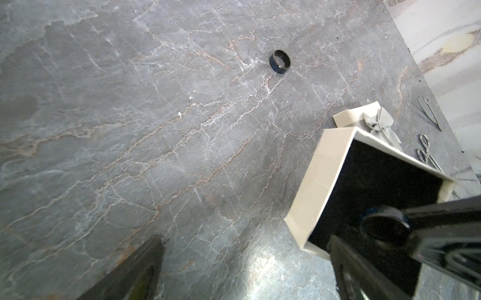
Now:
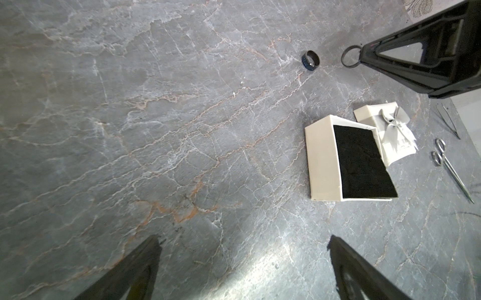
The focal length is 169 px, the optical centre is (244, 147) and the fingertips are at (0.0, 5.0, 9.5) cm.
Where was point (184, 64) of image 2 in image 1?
[102, 81]
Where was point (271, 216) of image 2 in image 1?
[236, 271]
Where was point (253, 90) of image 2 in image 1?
[207, 106]
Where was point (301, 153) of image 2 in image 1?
[273, 178]
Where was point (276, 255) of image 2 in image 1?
out of view
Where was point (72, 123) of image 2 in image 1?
out of view
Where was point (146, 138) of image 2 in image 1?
[37, 199]
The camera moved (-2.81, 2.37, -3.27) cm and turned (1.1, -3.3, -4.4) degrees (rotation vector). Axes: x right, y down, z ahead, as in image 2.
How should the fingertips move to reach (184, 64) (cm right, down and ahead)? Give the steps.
Same point in image 1: (102, 81)
Lens distortion: small
With the camera's turn undone = (102, 81) rotated by (-1.1, 3.3, 4.4) degrees = (124, 78)
Disparity in x = 124 - 184 = -60 px
Pixels from centre = 124 - 244 = -120 px
Depth = (focal length * move right - pixels from centre * move ahead) / disparity = (169 * (-2.81) - (-120) * (-3.27)) / (-60) = (-474.89 - 392.4) / (-60) = -867.29 / (-60) = 14.5 cm
Right of the camera ~ -5.1 cm
Down from the camera ~ -6.7 cm
From the fingertips = (right, down, depth) - fingertips = (-5.1, -6.7, 14.5) - (0.0, 5.0, 9.5) = (-5.1, -11.7, 5.0) cm
Between the fingers? no
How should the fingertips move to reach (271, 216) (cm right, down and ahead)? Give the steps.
Same point in image 1: (236, 271)
Lens distortion: small
With the camera's turn undone = (236, 271) rotated by (-1.1, 3.3, 4.4) degrees = (236, 275)
Disparity in y = 275 - 216 = 59 px
Pixels from centre = 275 - 147 = 128 px
Depth = (focal length * move down - pixels from centre * move ahead) / disparity = (169 * 2.37 - 128 * (-3.27)) / 59 = (400.53 - (-418.56)) / 59 = 819.09 / 59 = 13.9 cm
Right of the camera ~ 2.2 cm
Down from the camera ~ 5.3 cm
From the fingertips = (right, down, depth) - fingertips = (2.2, 5.3, 13.9) - (0.0, 5.0, 9.5) = (2.2, 0.3, 4.4) cm
Between the fingers? no
